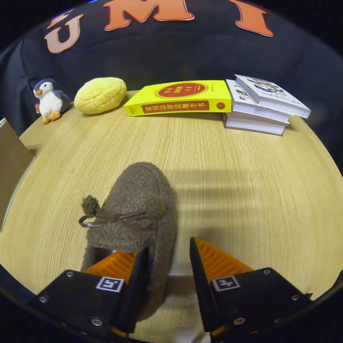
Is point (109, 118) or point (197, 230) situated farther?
point (109, 118)

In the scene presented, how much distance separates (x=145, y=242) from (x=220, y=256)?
0.213 ft

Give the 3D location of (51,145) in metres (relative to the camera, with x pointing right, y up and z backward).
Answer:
(-0.345, 0.089, -0.350)

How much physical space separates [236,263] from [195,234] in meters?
0.099

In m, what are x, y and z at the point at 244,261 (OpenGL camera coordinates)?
(0.095, -0.130, -0.152)

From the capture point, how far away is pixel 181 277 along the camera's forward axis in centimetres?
14.4

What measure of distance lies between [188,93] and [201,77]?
0.946 ft

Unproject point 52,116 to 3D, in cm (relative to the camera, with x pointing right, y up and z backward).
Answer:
(-46.6, 25.5, -44.4)

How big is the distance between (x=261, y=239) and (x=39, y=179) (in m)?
0.453

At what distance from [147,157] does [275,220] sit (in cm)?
24.5

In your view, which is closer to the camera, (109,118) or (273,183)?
(273,183)

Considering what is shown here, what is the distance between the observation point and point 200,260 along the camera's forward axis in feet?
0.323

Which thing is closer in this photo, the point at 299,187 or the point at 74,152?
the point at 299,187

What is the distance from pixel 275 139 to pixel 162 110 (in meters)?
0.276

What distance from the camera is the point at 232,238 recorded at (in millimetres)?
175

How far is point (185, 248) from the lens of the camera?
0.172m

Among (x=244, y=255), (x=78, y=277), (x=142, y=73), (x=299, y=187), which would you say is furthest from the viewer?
(x=142, y=73)

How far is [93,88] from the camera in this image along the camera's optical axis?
34.7 centimetres

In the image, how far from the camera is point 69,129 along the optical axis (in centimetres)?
39.5

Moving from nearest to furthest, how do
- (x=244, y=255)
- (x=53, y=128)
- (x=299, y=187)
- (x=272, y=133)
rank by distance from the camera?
(x=244, y=255) → (x=299, y=187) → (x=272, y=133) → (x=53, y=128)

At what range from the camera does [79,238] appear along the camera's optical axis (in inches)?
7.25

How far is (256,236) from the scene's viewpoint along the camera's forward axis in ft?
0.563

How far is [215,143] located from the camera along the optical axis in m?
0.290
